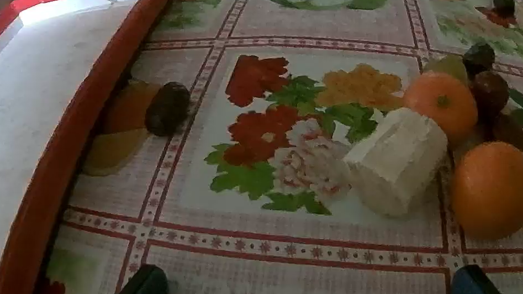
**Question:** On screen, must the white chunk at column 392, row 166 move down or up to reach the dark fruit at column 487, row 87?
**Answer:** up

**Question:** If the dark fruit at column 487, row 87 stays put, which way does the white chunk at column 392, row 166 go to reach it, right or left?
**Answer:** right

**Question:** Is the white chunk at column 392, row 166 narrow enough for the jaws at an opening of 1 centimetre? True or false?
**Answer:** false

